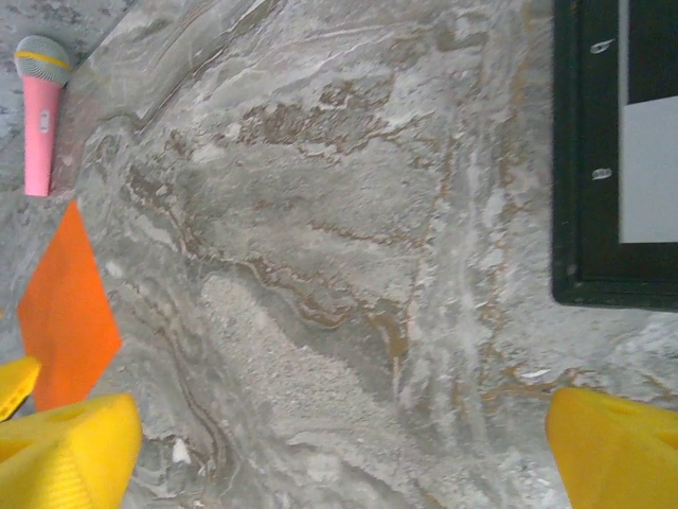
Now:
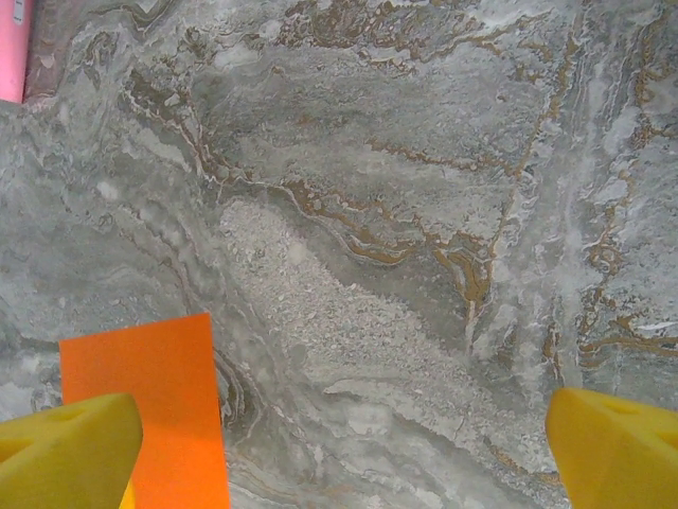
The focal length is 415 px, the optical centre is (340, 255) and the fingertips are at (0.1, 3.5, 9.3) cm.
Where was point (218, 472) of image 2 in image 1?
out of view
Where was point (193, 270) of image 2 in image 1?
[181, 338]
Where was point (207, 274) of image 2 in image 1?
[192, 340]
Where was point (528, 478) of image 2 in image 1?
out of view
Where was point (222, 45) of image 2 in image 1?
[198, 144]
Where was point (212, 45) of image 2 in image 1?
[190, 144]
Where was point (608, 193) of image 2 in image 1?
[489, 260]
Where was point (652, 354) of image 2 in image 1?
[534, 399]
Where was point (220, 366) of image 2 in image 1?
[205, 423]
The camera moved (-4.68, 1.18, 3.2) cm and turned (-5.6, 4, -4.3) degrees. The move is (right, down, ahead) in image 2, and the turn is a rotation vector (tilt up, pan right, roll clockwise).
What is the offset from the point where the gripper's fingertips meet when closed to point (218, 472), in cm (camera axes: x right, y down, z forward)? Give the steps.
Same point in image 1: out of view, so can't triangulate
Depth by eye ≈ 21.8 cm
Right of the camera ≈ -6.5 cm
Down from the camera ≈ 11.6 cm
From the fingertips = (right, down, depth) − fingertips = (-6.5, 11.6, 21.8) − (0.1, 3.5, 9.3) = (-6.6, 8.1, 12.5) cm
Is that point where the fingertips would close? no
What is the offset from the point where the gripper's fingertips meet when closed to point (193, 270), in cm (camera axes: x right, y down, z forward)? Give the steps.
Same point in image 1: (181, 338)
Lens distortion: small
Corrected for the turn = (181, 338) rotated by (5.6, -4, 4.3) degrees = (145, 285)
Shift in x = 145 − 193 = -48 px
Pixels from centre = 145 − 340 = -195 px
Depth = (focal length × move right − pixels from centre × move ahead) ÷ shift = (415 × (-4.68) − (-195) × 3.2) ÷ (-48) = (-1942.2 − (-624)) ÷ (-48) = -1318.2 ÷ (-48) = 27.5 cm
Right of the camera = (x − centre x) × depth ÷ focal length = (193 − 340) × 27.5 ÷ 415 = -9.7 cm
Down from the camera = (y − centre y) × depth ÷ focal length = (270 − 255) × 27.5 ÷ 415 = 1.0 cm
From the fingertips = (right, down, depth) − fingertips = (-9.7, 1.0, 27.5) − (0.1, 3.5, 9.3) = (-9.8, -2.5, 18.2) cm
Is that point where the fingertips would close? no
